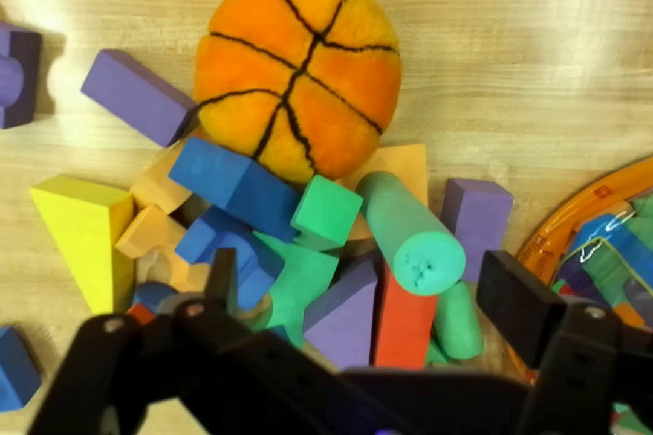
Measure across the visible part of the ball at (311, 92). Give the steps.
Physical span ≈ 13.0 cm
Opposite edges: (193, 92), (398, 92)
Span in the image = 398 - 193 = 205 px
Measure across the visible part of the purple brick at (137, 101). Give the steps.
Physical span ≈ 4.4 cm
Opposite edges: (124, 121), (156, 75)
Span in the image = sqrt((156 - 124)^2 + (121 - 75)^2) = 56 px
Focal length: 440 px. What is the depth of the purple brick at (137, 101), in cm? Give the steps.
Distance = focal length * physical span / span in the image = 440 * 4.4 / 56 = 34.6 cm
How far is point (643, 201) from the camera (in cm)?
31.8
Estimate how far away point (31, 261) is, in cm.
43.3
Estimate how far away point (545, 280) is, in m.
0.36
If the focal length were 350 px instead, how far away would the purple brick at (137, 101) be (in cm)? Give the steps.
Distance = focal length * physical span / span in the image = 350 * 4.4 / 56 = 27.5 cm
